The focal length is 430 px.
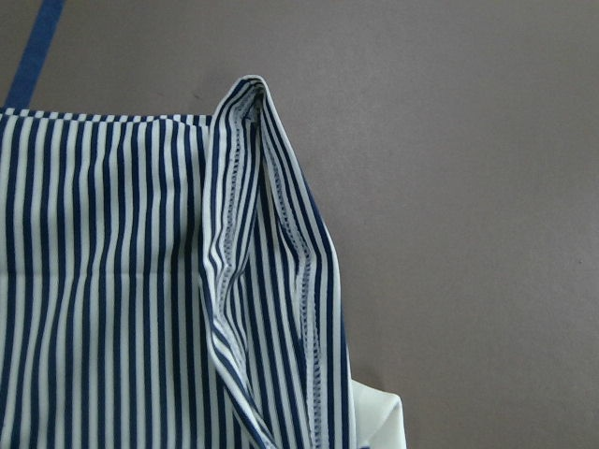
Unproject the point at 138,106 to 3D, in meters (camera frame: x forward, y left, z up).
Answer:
(0.219, 0.082, 0.059)

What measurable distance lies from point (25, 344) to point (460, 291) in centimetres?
21.4

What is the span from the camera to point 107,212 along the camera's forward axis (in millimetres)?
196

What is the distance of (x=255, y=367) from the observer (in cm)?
19.5

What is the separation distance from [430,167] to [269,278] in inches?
4.75

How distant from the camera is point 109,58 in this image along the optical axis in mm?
221

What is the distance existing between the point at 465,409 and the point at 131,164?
0.21 m

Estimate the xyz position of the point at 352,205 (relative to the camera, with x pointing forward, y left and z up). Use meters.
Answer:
(0.238, -0.028, 0.010)

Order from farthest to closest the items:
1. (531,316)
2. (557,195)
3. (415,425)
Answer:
(557,195) > (531,316) > (415,425)

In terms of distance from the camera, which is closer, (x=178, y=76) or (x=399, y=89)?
(x=178, y=76)

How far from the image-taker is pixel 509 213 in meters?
0.26

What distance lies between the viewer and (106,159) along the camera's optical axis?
19.9cm

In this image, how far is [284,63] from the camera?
24.7 cm

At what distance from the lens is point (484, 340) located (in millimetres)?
239

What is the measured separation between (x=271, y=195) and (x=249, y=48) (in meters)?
0.09

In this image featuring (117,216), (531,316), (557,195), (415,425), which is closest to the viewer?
(117,216)

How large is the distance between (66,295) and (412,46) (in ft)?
0.79

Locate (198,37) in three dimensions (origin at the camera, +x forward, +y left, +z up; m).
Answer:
(0.237, 0.056, 0.102)

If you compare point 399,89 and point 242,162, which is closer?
point 242,162

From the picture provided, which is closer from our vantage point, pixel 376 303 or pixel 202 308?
pixel 202 308

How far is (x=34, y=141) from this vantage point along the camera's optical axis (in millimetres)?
195

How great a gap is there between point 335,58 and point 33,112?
163 millimetres

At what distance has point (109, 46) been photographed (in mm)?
223
